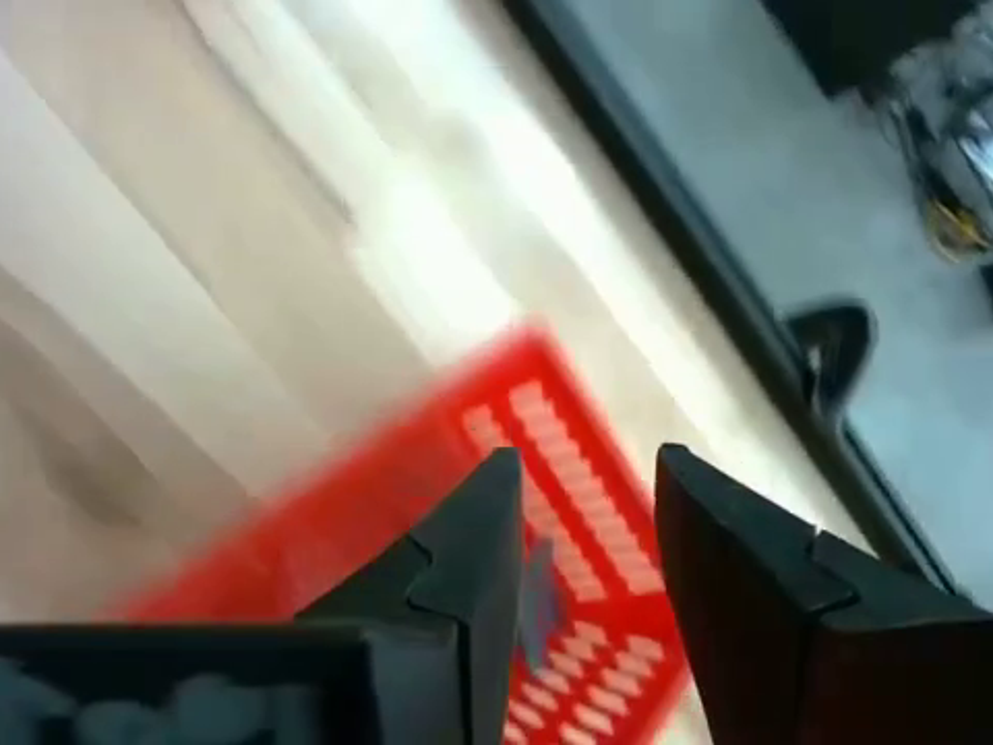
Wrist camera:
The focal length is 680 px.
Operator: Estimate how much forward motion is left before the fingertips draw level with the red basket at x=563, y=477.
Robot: About 12.0 centimetres
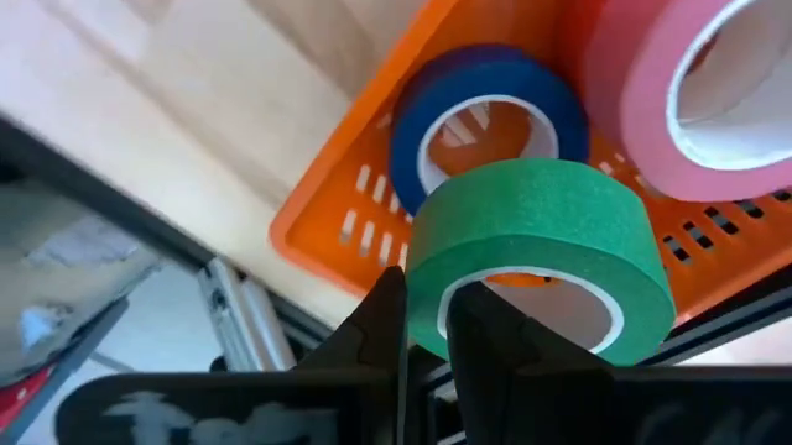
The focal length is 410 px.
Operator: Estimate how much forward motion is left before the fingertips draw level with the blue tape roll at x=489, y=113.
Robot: About 4.7 centimetres
